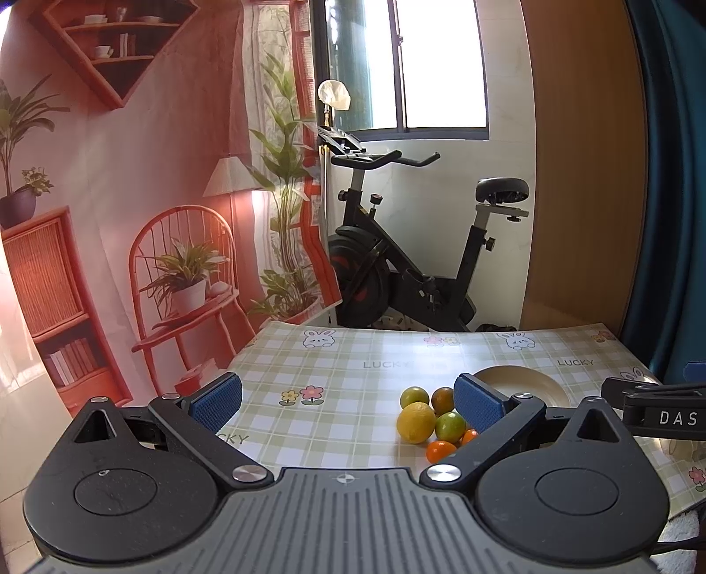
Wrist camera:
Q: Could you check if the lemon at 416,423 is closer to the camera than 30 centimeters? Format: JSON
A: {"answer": false}
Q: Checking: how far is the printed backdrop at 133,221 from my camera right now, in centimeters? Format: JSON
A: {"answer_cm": 73.4}
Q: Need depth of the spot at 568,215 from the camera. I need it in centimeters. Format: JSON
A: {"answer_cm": 66.6}
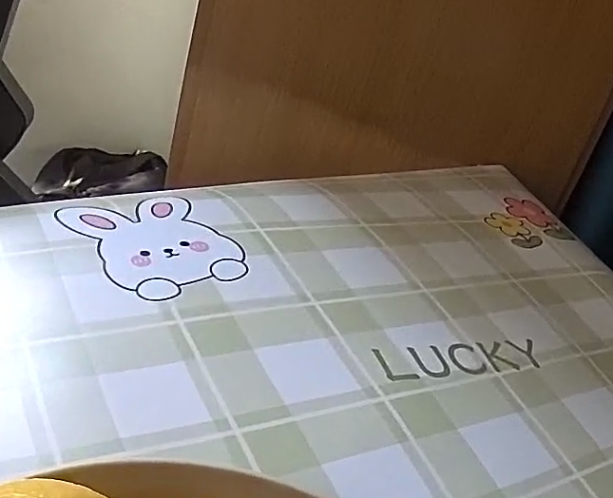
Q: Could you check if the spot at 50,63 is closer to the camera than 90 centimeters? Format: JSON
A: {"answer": false}
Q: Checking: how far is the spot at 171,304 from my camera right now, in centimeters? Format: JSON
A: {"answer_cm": 29.4}
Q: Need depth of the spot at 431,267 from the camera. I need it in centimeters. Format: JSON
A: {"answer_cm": 37.1}
